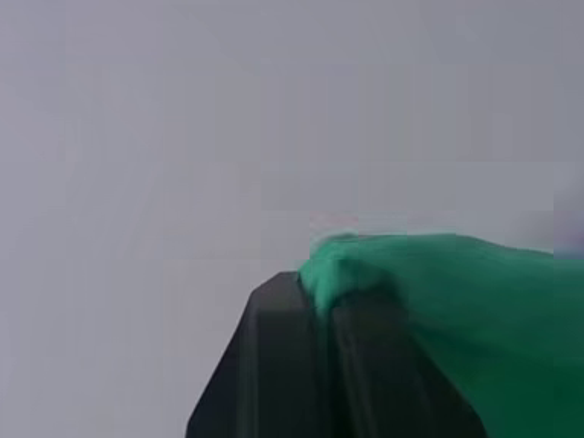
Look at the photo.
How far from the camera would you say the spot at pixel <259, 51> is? The camera is 47.5 centimetres from the spot at pixel <259, 51>.
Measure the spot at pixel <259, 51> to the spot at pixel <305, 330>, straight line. About 42.7 centimetres.
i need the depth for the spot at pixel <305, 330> Maybe 7.4 centimetres.
